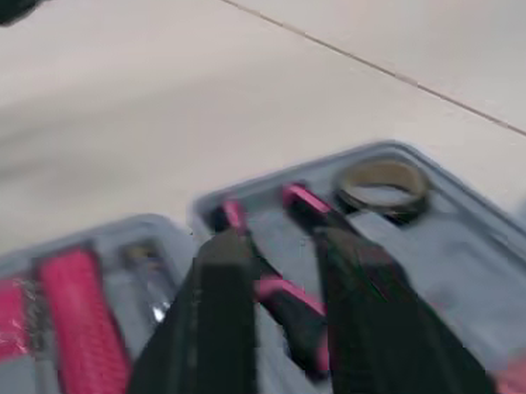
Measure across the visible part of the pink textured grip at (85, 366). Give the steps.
Actual span ~ 2.3 cm
Opposite edges: (61, 371), (127, 358)
Span in pixels = sqrt((127 - 61)**2 + (371 - 358)**2) = 67 px
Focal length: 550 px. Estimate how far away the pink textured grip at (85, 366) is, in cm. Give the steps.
Distance = focal length * actual span / span in pixels = 550 * 2.3 / 67 = 18.9 cm
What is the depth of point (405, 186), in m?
0.26
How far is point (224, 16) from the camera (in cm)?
54.5
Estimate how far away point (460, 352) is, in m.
0.07
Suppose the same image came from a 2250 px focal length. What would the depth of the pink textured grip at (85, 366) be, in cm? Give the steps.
Distance = focal length * actual span / span in pixels = 2250 * 2.3 / 67 = 77.2 cm
